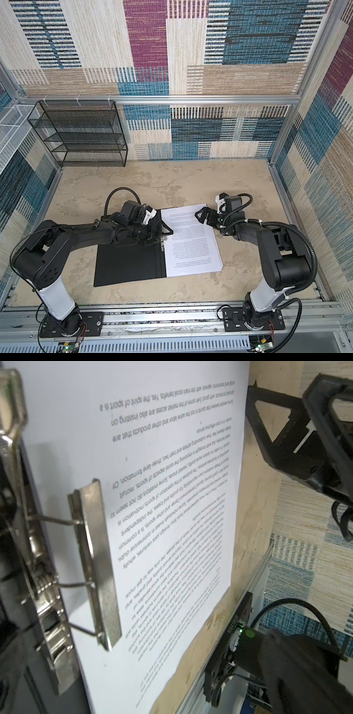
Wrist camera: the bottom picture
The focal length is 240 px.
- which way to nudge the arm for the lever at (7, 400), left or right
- Should be left.
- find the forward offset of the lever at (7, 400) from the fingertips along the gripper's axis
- Looks like 0.016 metres.
